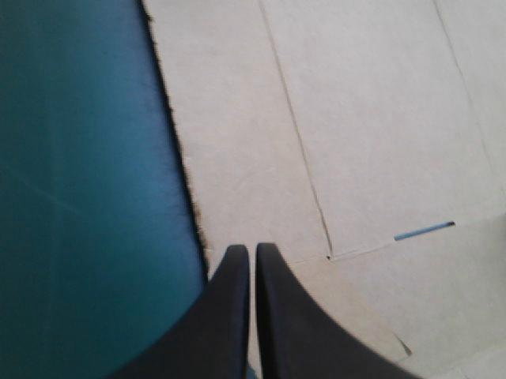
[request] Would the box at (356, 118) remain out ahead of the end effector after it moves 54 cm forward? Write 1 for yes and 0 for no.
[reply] 0
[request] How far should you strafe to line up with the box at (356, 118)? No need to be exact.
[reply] About 9 cm to the right, I think.
